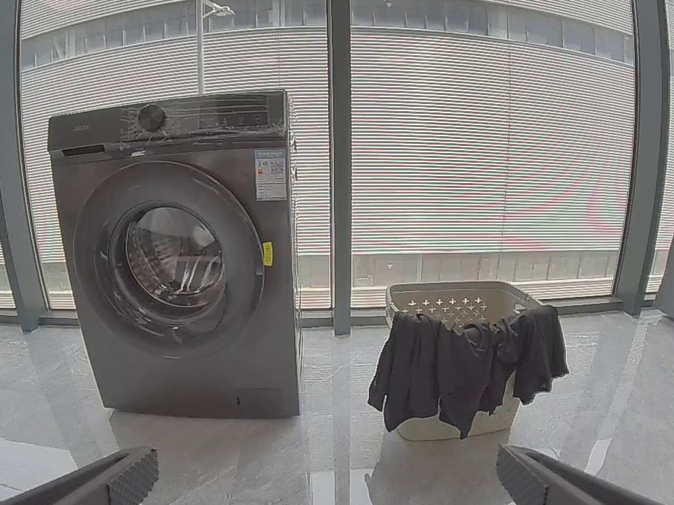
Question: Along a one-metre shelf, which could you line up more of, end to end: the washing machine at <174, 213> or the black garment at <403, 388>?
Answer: the black garment

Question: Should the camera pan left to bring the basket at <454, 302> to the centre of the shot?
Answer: no

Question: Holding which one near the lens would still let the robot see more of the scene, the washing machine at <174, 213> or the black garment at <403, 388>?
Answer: the black garment

